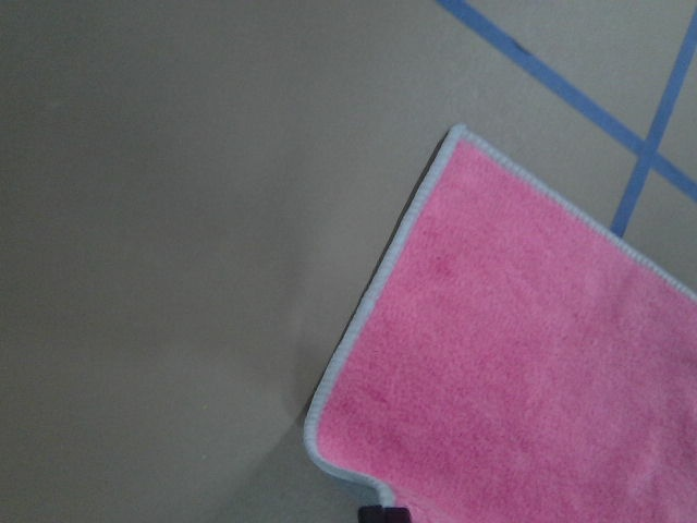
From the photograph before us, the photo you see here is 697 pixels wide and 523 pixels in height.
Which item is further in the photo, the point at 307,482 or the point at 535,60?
the point at 535,60

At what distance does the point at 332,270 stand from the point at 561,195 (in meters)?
0.13

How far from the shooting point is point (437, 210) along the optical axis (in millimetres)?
245

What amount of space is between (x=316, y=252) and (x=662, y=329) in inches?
8.05

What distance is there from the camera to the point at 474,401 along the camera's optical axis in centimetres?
24.7

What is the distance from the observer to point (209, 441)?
21.4cm

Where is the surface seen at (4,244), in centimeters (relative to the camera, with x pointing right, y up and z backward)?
(-13.2, 0.7, -19.3)

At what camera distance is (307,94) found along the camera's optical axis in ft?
0.74

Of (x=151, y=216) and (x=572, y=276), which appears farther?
(x=572, y=276)

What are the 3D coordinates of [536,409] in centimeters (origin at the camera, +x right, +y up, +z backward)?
(9.5, -7.4, -25.7)

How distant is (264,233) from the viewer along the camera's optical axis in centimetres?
22.1

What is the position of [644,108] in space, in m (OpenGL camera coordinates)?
(0.166, 0.087, -0.283)

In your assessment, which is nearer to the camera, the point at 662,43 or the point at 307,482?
the point at 307,482

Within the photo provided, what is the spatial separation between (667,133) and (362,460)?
9.76 inches

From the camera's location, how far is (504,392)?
25.2 cm

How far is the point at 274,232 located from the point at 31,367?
10.9 centimetres

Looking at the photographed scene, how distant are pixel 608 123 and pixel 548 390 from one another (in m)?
0.15

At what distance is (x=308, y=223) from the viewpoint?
0.23 metres

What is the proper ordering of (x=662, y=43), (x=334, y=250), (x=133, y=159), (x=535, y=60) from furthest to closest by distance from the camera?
(x=662, y=43) → (x=535, y=60) → (x=334, y=250) → (x=133, y=159)

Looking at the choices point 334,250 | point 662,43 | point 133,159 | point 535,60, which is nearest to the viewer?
point 133,159

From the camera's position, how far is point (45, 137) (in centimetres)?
19.6

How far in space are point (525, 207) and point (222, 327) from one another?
161 millimetres

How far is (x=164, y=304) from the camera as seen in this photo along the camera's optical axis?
8.24 inches
